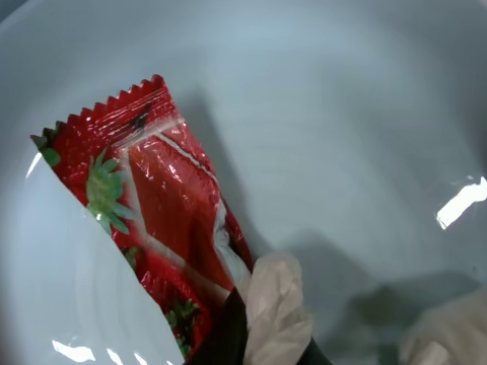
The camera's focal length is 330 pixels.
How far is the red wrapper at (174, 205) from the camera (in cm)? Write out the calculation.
True size ≈ 3.2 cm
Opposite edges: (116, 242), (216, 180)
Size in pixels = √((216 - 116)² + (242 - 180)²) = 118 px
Depth = focal length · true size / size in pixels = 330 · 3.2 / 118 = 8.9 cm
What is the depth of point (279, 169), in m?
0.099
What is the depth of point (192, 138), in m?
0.090
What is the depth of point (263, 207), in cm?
10.0
